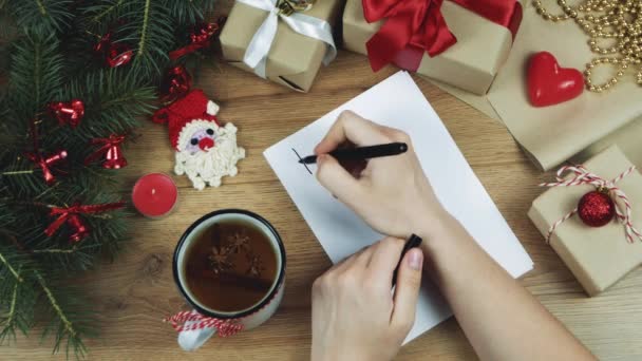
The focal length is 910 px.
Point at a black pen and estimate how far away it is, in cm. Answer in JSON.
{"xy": [362, 152], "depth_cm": 78.9}
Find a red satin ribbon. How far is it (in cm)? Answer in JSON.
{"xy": [74, 214], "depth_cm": 81.5}
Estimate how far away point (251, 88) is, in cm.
91.8
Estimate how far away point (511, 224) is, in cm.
87.7
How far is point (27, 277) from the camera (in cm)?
78.7
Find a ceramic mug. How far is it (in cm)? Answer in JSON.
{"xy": [214, 318], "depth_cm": 76.8}
